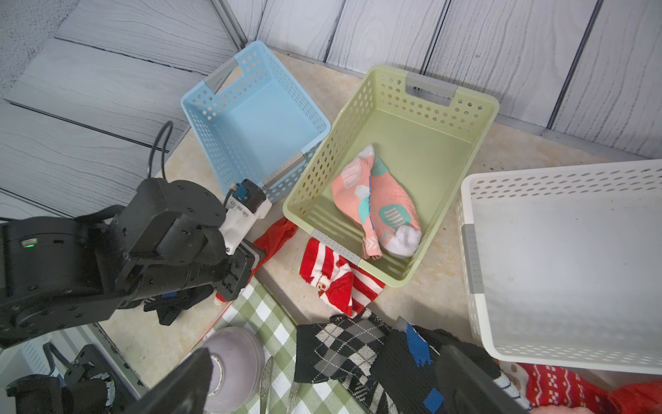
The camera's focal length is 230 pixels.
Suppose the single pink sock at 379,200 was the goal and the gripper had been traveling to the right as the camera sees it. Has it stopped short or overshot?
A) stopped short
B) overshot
A)
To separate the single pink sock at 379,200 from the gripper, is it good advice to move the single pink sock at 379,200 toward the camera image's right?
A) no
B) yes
B)
